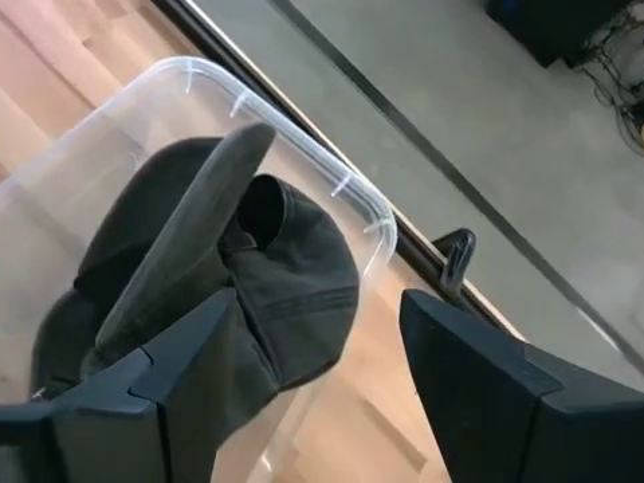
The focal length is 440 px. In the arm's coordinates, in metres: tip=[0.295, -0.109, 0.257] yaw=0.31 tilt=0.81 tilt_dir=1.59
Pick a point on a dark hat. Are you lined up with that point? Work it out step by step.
Dark hat: at (209, 228)
Spot straight below the gripper: (261, 358)
Error right in the picture ≈ -0.021 m
Error up in the picture ≈ 0.065 m
Picture right, in the arm's axes = (cos(yaw), sin(yaw)) = (cos(0.31), sin(0.31)) = (0.952, 0.305)
Picture up, in the arm's axes = (-sin(yaw), cos(yaw)) = (-0.305, 0.952)
Move = error right × picture right + error up × picture up = -0.021 × (0.952, 0.305) + 0.065 × (-0.305, 0.952) = (-0.040, 0.055) m
New position = tip + move = (0.295, -0.109) + (-0.040, 0.055) = (0.255, -0.054) m
Distance to move = √((-0.040)² + 0.055²) = 0.068 m
Lined up (within 0.02 m)? 0.068 ≥ 0.02, so no
